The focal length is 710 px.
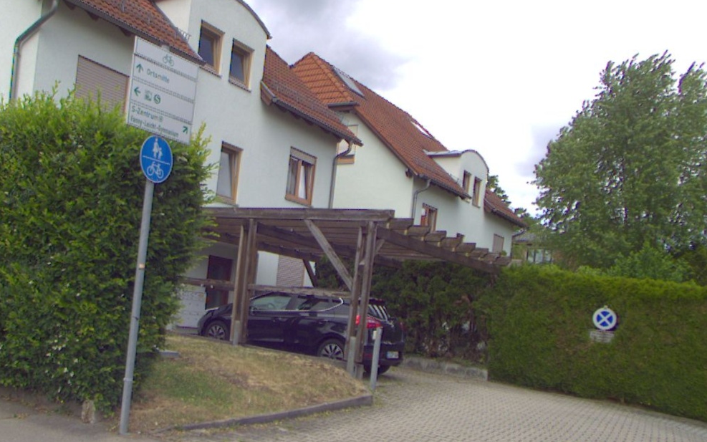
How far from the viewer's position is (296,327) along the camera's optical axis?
1257 centimetres

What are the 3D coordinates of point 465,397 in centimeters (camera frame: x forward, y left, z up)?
(1208, -187, -288)

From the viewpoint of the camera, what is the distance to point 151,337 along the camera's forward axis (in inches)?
280

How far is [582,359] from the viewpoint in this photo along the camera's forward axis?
14.7 metres

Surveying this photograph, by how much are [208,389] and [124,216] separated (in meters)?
2.73

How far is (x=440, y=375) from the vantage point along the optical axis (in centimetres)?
1573

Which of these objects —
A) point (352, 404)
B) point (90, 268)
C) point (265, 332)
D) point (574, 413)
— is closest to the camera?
point (90, 268)

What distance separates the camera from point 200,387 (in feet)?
27.6

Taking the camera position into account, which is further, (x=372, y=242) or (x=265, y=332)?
(x=265, y=332)

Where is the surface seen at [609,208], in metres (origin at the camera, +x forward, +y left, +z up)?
(44.31, -14.75, 0.55)

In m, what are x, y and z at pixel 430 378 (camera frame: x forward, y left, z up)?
(14.47, -1.55, -3.08)

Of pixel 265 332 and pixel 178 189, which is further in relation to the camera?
pixel 265 332

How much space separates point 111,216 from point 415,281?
11.2 m

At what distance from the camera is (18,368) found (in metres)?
6.65

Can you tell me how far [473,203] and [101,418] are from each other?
82.2 feet

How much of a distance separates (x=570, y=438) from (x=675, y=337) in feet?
17.5

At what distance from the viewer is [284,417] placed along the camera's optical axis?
26.6ft

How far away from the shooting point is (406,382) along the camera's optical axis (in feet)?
42.1

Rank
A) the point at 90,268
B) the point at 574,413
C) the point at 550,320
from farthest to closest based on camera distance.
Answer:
the point at 550,320 > the point at 574,413 > the point at 90,268

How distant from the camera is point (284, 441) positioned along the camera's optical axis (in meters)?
7.18

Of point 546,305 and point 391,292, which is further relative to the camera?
point 391,292

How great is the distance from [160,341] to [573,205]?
40.2m

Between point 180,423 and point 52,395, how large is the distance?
131 cm
